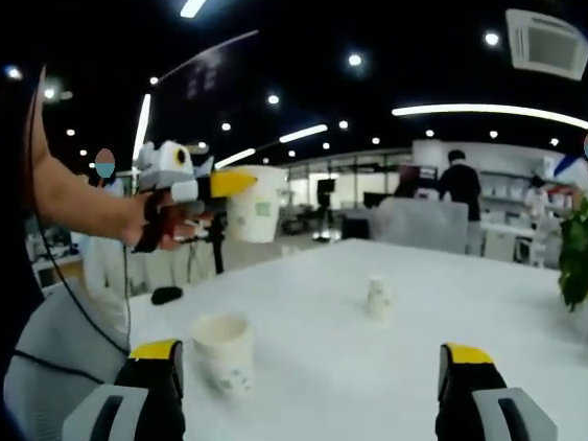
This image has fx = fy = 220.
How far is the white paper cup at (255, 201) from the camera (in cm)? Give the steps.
Actual size ≈ 8.4 cm
Edges: (246, 240), (264, 166)
Size in pixels = √((264 − 246)² + (240 − 166)²) = 76 px
Distance from the camera = focal length × actual size / size in pixels = 220 × 8.4 / 76 = 24.3 cm
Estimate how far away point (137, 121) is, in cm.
265.0
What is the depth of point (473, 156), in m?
3.53
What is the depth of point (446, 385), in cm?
6.6
